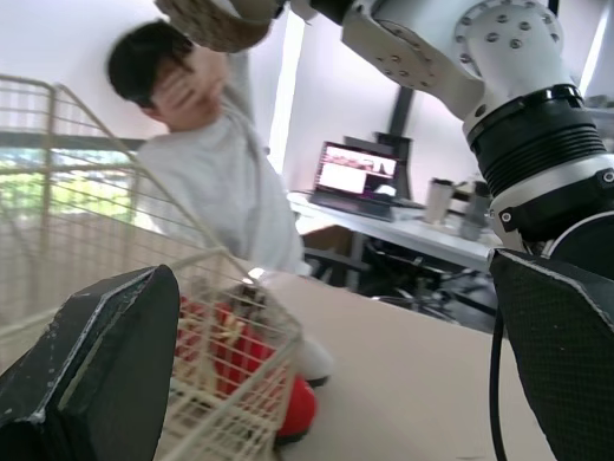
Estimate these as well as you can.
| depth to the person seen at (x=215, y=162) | 105.1cm |
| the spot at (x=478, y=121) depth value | 25.6cm |
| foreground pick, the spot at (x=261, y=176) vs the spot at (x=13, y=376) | The spot at (x=13, y=376) |
